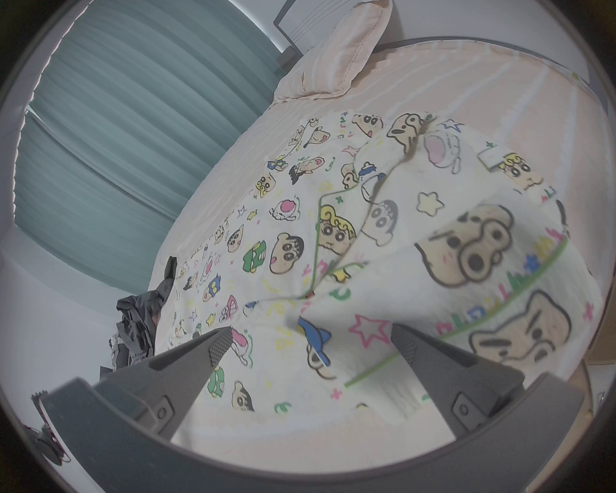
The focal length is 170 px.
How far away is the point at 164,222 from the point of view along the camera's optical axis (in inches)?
54.01

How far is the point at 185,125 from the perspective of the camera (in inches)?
38.52

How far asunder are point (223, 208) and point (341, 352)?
0.43 meters

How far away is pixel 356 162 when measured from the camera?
0.18 metres

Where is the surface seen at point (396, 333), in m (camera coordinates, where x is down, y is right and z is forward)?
(0.050, 0.050, 0.083)

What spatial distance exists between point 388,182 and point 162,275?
3.125 ft

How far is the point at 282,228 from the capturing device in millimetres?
211

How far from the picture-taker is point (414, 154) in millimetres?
137

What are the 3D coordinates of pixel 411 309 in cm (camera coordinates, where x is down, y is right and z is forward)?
(3.5, 5.8, 8.3)

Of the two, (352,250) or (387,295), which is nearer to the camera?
(387,295)

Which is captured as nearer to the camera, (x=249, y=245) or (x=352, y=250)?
(x=352, y=250)

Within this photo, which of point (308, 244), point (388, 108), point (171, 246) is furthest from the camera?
point (171, 246)

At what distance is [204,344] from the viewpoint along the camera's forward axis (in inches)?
2.47

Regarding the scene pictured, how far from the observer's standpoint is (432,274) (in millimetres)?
80

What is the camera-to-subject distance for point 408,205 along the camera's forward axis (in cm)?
12.4

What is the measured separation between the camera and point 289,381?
0.11 m

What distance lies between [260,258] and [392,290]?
6.51 inches

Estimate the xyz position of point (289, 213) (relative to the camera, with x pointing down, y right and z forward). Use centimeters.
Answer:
(-4.3, -2.4, 21.6)

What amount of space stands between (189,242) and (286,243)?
1.594 ft

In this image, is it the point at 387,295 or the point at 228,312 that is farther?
the point at 228,312

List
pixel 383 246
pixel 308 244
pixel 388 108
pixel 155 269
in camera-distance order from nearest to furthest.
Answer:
pixel 383 246 → pixel 308 244 → pixel 388 108 → pixel 155 269

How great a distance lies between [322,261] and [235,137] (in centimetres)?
154.8
